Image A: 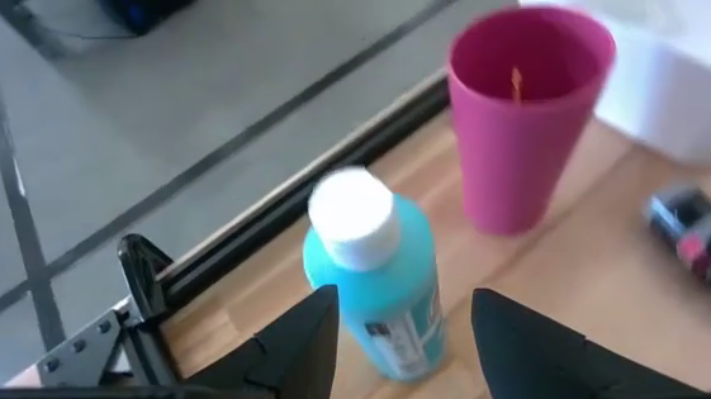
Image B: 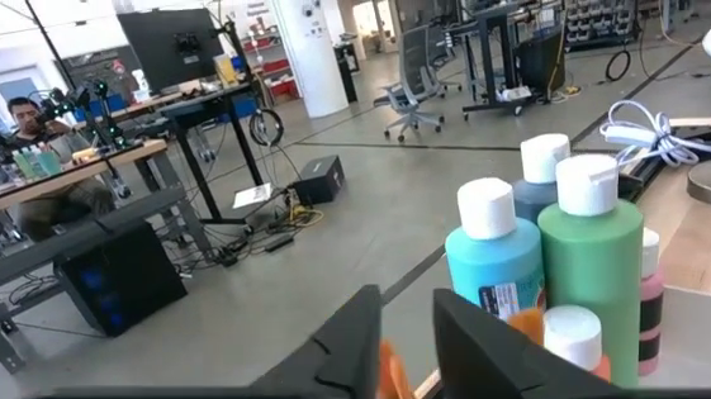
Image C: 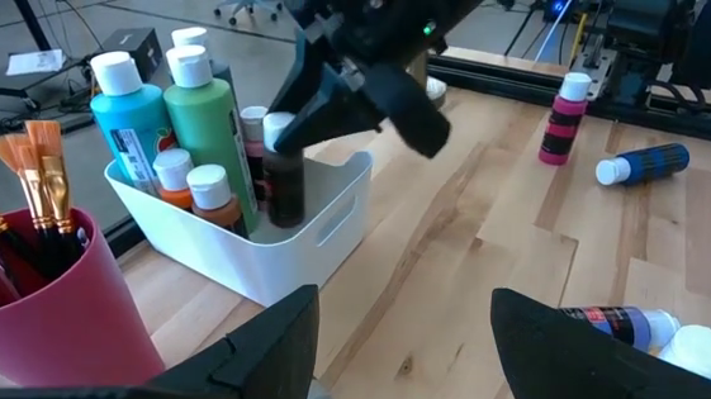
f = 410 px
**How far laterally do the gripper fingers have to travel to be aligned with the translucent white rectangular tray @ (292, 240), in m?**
left: 0.061

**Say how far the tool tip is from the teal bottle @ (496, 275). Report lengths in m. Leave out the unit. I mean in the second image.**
0.105

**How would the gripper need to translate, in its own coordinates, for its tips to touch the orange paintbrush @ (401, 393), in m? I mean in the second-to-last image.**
left: 0.001, down: 0.025 and back: 0.005

